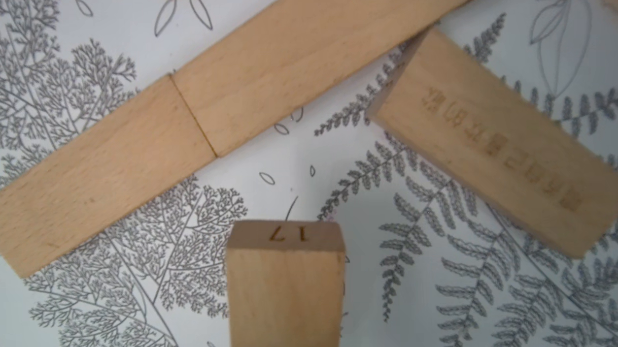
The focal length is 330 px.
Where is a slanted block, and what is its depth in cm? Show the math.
Location: (501, 138)
Opposite edges: (398, 69), (604, 232)
Apparent size = √((604 − 398)² + (232 − 69)²) = 263 px
Actual size ≈ 7.7 cm
Distance = focal length × actual size ÷ apparent size = 330 × 7.7 ÷ 263 = 9.7 cm
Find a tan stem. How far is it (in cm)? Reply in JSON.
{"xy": [262, 77], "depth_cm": 8.8}
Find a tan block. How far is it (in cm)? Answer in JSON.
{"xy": [287, 308], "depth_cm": 7.3}
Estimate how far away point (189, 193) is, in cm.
11.1
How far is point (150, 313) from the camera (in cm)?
12.4
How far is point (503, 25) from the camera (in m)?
0.097
